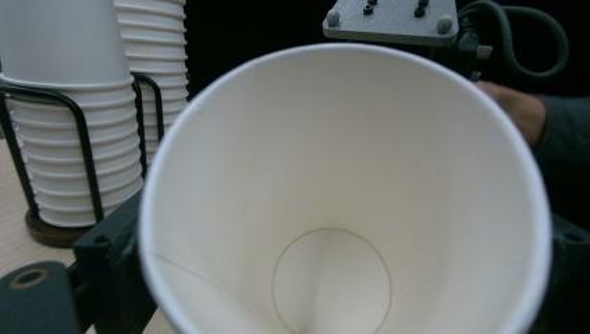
> I want the one farther from the camera, the surface at 66,128 or the surface at 145,241. Answer in JSON.
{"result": "surface at 66,128"}
> Of the surface at 92,277 and the surface at 118,57, which one is farther from the camera? Answer in JSON.
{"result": "surface at 118,57"}
> How far off is the surface at 131,228 from whoever took this picture? (Unit: centimeters) Answer in JSON.
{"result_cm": 6.6}
> depth from camera for the surface at 7,184
(Unit: centimeters) Answer in JSON.
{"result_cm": 33.4}
> What is the true 3D distance from the surface at 145,241 to the surface at 118,57? (Unit: centimeters) Answer in JSON.
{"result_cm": 23.5}
> How far away from the viewer does the surface at 138,61 sit? (Unit: centimeters) Answer in JSON.
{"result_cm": 28.7}
